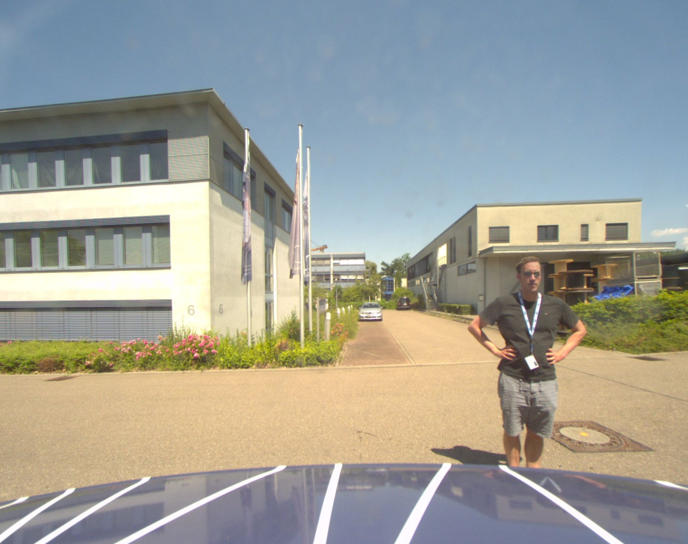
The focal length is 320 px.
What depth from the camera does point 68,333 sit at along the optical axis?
12573 mm

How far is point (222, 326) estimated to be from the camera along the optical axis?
12627 millimetres

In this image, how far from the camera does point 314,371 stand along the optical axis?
25.5 ft

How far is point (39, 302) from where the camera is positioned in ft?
41.6

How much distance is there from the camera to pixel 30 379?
26.8 ft

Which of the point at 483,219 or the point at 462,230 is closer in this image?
the point at 483,219

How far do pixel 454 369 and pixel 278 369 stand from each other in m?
4.31

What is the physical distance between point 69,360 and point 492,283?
26874 mm

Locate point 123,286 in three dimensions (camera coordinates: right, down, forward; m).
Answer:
(-8.53, 0.59, 12.28)

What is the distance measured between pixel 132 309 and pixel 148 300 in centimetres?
80

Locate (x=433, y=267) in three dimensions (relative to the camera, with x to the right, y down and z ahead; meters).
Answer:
(10.84, -0.39, 39.05)

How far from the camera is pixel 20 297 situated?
42.0ft

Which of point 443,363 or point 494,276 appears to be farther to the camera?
point 494,276

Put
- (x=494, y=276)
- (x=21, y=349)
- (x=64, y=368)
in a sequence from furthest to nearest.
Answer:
(x=494, y=276)
(x=21, y=349)
(x=64, y=368)

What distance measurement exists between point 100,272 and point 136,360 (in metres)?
6.53

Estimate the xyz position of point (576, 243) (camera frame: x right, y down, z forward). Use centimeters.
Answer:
(1861, -218, 2632)

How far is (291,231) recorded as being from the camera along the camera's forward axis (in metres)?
8.83

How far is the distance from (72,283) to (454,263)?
30929 mm

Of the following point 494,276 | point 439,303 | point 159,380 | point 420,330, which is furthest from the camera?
point 439,303

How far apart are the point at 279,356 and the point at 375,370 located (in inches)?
107

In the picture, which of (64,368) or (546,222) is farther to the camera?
(546,222)

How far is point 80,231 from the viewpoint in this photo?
12.8 metres

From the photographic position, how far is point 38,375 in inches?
325
